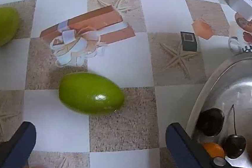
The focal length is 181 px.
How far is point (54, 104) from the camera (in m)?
0.17
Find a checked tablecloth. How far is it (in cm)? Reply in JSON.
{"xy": [66, 19], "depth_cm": 20.3}
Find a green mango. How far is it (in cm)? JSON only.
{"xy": [91, 97], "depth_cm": 14.3}
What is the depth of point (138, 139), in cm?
16.1
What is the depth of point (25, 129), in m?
0.09
